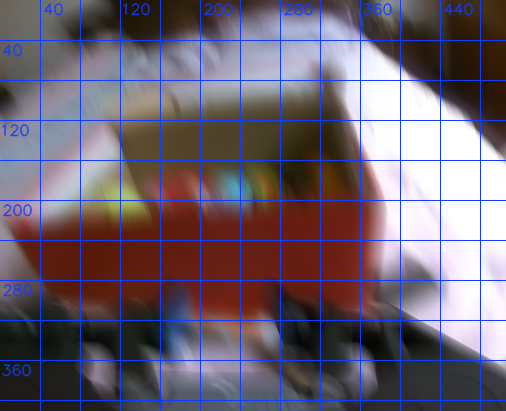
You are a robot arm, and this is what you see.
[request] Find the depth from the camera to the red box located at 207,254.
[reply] approximately 9.3 in
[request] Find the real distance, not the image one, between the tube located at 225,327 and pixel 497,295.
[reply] approximately 10.1 in
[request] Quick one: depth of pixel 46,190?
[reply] approximately 12.5 in
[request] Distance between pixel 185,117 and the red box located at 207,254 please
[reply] approximately 10.2 in
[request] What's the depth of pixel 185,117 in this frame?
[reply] approximately 17.0 in
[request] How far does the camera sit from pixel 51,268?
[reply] approximately 11.1 in
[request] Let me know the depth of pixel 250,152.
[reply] approximately 17.8 in
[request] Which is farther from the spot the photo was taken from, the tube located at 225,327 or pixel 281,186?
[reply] pixel 281,186
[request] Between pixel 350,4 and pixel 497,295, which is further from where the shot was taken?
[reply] pixel 350,4
